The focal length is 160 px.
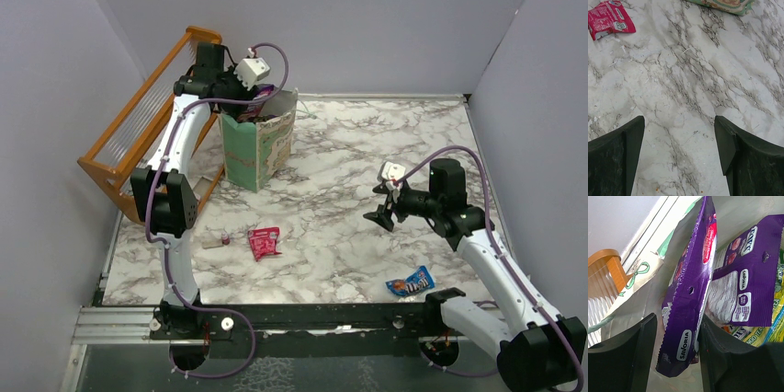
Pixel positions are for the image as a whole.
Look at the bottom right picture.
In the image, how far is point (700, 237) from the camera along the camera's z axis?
0.111 meters

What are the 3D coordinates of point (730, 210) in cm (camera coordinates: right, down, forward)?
(4.6, -8.6, 16.6)

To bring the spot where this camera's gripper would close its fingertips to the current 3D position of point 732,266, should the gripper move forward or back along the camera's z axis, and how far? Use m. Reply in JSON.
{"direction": "forward", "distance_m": 0.041}

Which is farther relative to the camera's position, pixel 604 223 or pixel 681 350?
pixel 604 223

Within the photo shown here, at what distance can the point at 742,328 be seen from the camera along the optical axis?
0.190 meters

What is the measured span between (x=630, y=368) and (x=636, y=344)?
0.013 metres

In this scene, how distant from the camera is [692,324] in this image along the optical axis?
0.362 feet

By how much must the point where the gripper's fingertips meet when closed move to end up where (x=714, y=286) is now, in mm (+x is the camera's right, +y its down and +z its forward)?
(45, -29, 53)

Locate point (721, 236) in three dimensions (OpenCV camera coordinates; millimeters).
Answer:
(45, -73, 205)

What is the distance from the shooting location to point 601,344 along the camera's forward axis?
0.076m

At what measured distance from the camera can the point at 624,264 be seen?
415 millimetres

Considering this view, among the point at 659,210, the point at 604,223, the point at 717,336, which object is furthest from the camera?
the point at 659,210

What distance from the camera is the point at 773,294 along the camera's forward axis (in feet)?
0.463

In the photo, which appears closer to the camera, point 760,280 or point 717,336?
point 717,336

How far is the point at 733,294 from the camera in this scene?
0.559ft

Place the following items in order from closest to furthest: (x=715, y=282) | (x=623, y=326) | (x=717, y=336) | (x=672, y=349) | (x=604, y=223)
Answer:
(x=717, y=336) → (x=672, y=349) → (x=623, y=326) → (x=715, y=282) → (x=604, y=223)

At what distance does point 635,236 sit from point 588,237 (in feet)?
0.380

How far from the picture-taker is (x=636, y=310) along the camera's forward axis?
0.506 feet

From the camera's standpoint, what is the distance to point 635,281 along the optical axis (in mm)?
126

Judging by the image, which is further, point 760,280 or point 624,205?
point 624,205

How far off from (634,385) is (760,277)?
13.7 centimetres

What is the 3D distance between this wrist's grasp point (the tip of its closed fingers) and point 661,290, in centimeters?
3.8

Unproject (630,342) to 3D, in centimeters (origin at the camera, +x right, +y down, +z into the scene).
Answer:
(-2.8, 2.4, 8.0)

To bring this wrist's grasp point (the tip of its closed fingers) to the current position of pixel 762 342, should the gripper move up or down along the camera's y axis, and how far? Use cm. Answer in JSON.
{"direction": "down", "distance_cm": 3.2}

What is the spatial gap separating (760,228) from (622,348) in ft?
0.621

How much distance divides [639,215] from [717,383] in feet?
1.272
